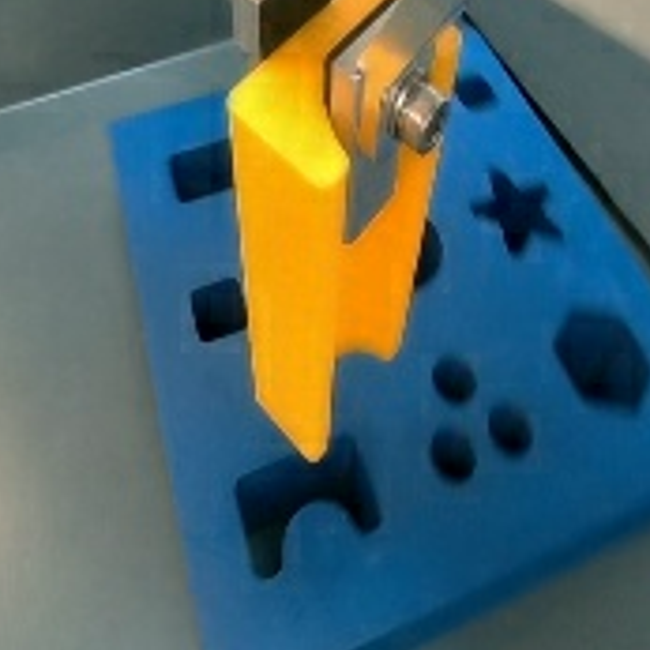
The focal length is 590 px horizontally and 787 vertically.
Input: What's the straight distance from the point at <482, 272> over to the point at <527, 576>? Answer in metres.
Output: 0.103 metres.
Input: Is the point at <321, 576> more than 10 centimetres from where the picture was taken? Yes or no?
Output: Yes.
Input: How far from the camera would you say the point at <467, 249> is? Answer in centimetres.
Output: 28.7 centimetres.
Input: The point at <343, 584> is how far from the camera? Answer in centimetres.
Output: 21.3 centimetres.
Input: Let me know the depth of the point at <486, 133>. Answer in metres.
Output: 0.326 metres.
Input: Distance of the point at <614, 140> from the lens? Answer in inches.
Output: 14.5 inches.
